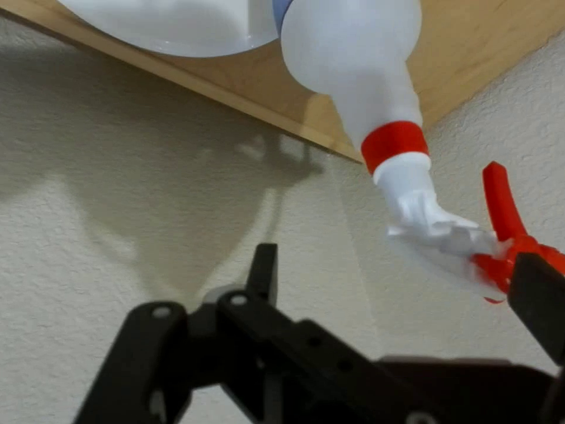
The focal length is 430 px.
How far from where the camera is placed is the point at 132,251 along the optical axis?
1.523ft

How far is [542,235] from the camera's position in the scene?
502 mm

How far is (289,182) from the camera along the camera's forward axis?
0.698 meters

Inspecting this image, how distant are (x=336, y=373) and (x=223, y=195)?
51.6 centimetres

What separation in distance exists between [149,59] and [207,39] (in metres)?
0.075

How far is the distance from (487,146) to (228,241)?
1.206ft

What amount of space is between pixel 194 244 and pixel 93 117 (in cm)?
18.6

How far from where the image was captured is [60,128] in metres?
0.485

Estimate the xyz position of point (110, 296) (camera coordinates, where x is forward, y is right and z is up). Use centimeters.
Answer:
(42.6, -16.2, -8.0)

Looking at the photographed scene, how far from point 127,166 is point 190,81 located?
0.404ft

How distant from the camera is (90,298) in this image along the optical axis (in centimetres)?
41.4

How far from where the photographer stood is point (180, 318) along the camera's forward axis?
108mm

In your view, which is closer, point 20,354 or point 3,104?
point 20,354

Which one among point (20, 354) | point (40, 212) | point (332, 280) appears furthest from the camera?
point (332, 280)

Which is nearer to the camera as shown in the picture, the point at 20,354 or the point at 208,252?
the point at 20,354

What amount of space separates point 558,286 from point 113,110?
525 mm

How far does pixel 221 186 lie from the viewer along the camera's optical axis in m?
0.592

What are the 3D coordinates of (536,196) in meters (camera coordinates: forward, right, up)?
(0.513, 0.316, 0.019)

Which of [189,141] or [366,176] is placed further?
[366,176]

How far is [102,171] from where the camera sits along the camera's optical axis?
19.30 inches

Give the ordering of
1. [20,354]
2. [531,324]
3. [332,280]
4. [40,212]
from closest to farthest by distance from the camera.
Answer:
1. [531,324]
2. [20,354]
3. [40,212]
4. [332,280]

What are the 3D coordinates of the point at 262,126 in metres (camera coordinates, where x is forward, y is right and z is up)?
(0.724, -0.033, 0.141)

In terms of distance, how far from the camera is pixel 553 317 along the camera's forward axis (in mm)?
126
